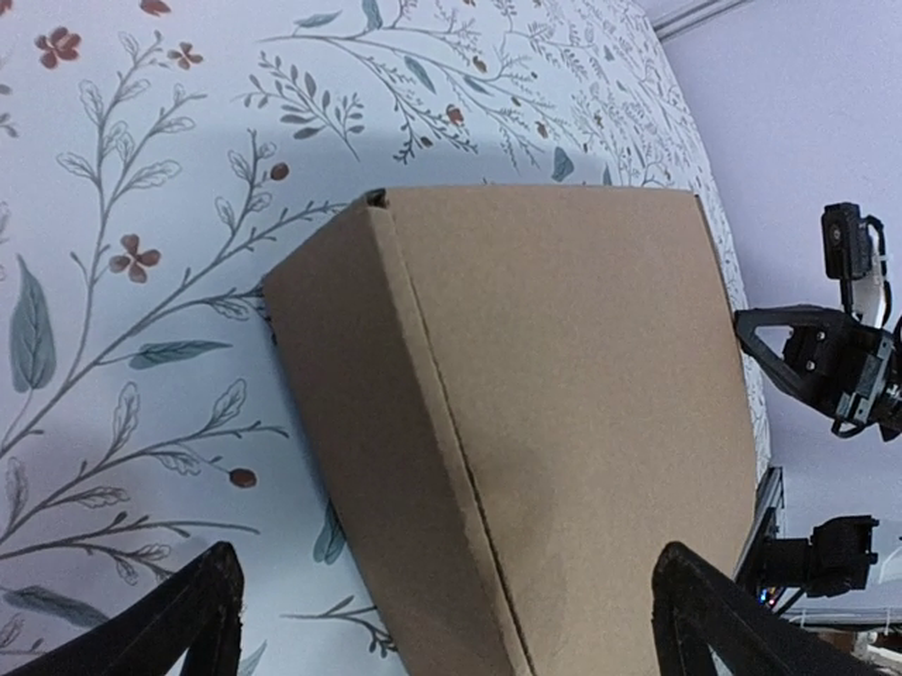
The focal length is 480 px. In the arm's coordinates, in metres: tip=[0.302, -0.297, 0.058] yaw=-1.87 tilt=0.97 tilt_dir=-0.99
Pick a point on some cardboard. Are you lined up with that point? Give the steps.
Cardboard: pixel (512, 358)
Where the gripper would land if lowered straight down: (317, 538)
Gap right in the picture ≈ 0.021 m
Gap up in the picture ≈ 0.050 m
Picture right, in the arm's axes = (cos(yaw), sin(yaw)) = (cos(-1.87), sin(-1.87)) = (-0.295, -0.956)
Picture up, in the arm's axes = (-sin(yaw), cos(yaw)) = (0.956, -0.295)
Move = gap right × picture right + gap up × picture up = 0.021 × (-0.295, -0.956) + 0.050 × (0.956, -0.295) = (0.042, -0.035) m
Target = tip + move = (0.302, -0.297) + (0.042, -0.035) = (0.344, -0.332) m
Length of the move = √(0.042² + (-0.035)²) = 0.055 m
Lined up (within 0.02 m)? 0.055 ≥ 0.02, so no
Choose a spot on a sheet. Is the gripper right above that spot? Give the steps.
Sheet: pixel (183, 137)
Where the gripper would land if lowered straight down: (317, 538)
Gap right in the picture ≈ -0.058 m
Gap up in the picture ≈ 0.118 m
Picture right, in the arm's axes = (cos(yaw), sin(yaw)) = (cos(-1.87), sin(-1.87)) = (-0.295, -0.956)
Picture up, in the arm's axes = (-sin(yaw), cos(yaw)) = (0.956, -0.295)
Move = gap right × picture right + gap up × picture up = -0.058 × (-0.295, -0.956) + 0.118 × (0.956, -0.295) = (0.130, 0.021) m
Target = tip + move = (0.302, -0.297) + (0.130, 0.021) = (0.432, -0.276) m
Length of the move = √(0.130² + 0.021²) = 0.132 m
Lined up (within 0.02 m)? 0.132 ≥ 0.02, so no
